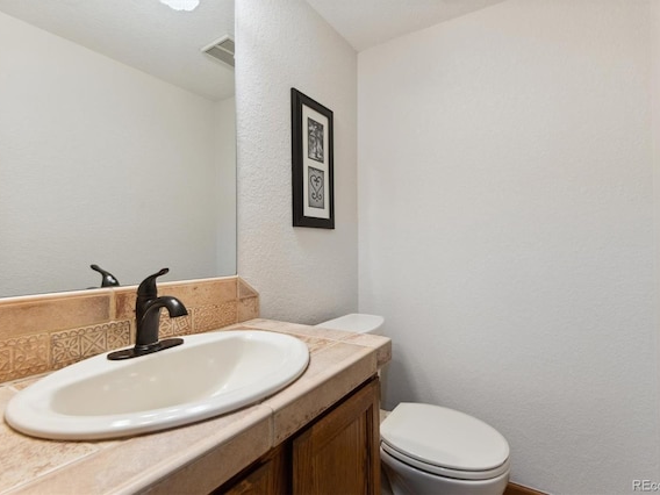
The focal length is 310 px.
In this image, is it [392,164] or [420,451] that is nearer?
[420,451]

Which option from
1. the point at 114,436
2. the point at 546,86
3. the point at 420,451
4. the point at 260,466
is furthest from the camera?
the point at 546,86

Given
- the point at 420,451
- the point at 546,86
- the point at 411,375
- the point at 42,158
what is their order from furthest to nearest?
the point at 411,375 → the point at 546,86 → the point at 420,451 → the point at 42,158

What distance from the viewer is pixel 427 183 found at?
163 centimetres

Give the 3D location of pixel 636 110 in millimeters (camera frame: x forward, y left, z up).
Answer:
(1198, -1194, 533)

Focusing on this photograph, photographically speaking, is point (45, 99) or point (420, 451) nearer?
point (45, 99)

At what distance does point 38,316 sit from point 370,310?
4.69ft

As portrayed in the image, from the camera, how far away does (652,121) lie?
1.16 m

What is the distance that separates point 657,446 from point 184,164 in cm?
199

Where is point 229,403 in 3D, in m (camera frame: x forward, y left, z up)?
(0.47, 0.15, -0.23)

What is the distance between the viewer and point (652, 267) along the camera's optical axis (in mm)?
1168

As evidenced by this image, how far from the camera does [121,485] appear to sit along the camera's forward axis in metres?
0.33

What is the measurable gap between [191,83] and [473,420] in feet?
5.30

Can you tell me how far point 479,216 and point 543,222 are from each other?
0.85 ft

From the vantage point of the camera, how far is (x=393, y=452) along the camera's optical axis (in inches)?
43.9

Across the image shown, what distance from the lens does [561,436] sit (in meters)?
1.31

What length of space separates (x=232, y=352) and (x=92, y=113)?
2.28 feet

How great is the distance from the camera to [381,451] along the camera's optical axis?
3.80 ft

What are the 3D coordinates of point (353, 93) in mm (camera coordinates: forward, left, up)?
(1823, -139, 899)

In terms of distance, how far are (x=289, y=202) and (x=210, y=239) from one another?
0.39m

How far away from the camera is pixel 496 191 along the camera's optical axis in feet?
4.75

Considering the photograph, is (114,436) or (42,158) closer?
(114,436)

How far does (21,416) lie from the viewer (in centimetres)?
45
